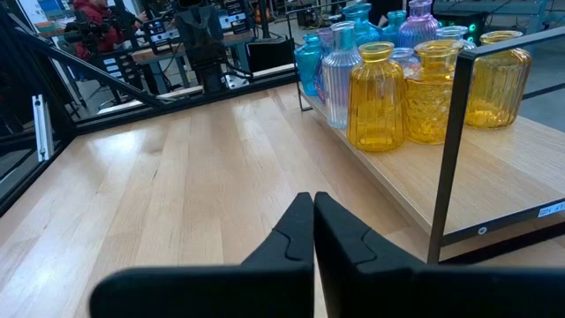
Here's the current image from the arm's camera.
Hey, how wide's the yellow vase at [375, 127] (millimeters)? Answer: 57 mm
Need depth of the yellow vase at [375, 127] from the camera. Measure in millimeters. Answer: 316 mm
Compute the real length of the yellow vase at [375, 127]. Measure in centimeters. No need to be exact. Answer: 12 cm
